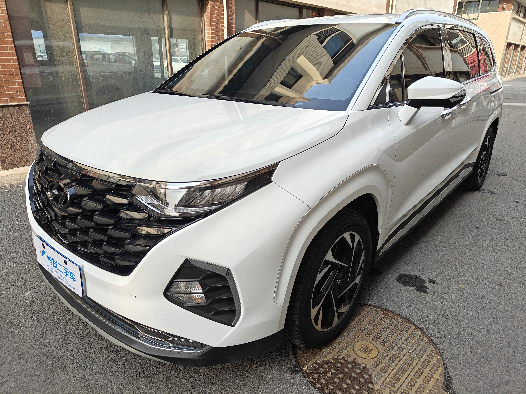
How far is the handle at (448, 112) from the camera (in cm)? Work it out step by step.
Edge pixels: (440, 114), (457, 107)
Physical span ≈ 12.0 cm
Span in pixels = √((457 − 440)² + (114 − 107)²) = 18 px
Focal length ≈ 360 px
Depth = focal length × physical span / span in pixels = 360 × 12.0 / 18 = 240.0 cm
